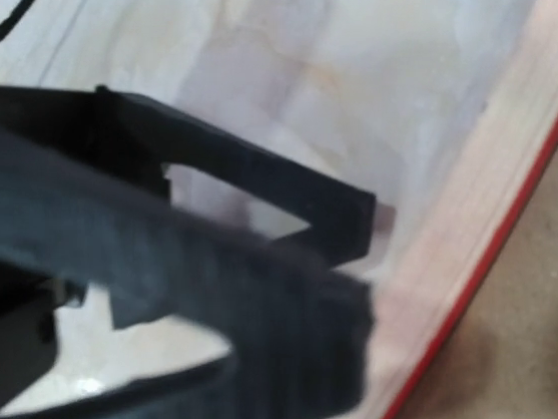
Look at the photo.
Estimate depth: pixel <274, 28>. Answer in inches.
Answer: 6.4 inches
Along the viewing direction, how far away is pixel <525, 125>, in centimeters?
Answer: 10.8 centimeters
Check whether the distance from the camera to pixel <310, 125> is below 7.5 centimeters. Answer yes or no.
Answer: No
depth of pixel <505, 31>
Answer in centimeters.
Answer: 11.7 centimeters
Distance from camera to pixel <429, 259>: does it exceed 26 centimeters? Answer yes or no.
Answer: No
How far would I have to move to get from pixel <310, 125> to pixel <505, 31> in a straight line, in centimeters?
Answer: 6.0 centimeters
